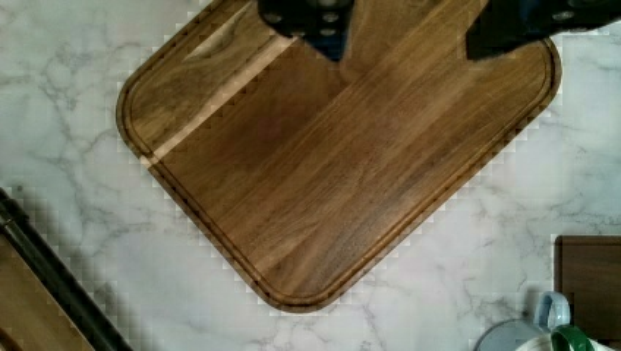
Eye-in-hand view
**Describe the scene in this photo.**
A large wooden board with rounded corners and a groove around its edge lies on a pale marble-patterned surface. Dark gripper fingers reach in from the top. Part of a wooden item with a black edge shows at the lower left, and a darker wooden piece and some cup-like items with handles show at the lower right.

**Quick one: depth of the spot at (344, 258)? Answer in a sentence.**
The photo places the spot at (344, 258) at a depth of 44.2 centimeters.

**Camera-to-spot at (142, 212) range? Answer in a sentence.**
In this image, the depth of the spot at (142, 212) is roughly 46.9 centimeters.

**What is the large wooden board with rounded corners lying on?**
A marble-patterned surface

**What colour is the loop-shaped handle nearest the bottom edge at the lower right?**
The handle is green.

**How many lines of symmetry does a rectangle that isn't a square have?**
It has two lines of symmetry, each passing through the midpoints of opposite sides.

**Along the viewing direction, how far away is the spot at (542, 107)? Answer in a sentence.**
Relative to the camera, the spot at (542, 107) sits at a depth of 46.3 centimeters.

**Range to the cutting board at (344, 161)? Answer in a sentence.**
Relative to the camera, the cutting board at (344, 161) sits at a depth of 45.3 centimeters.

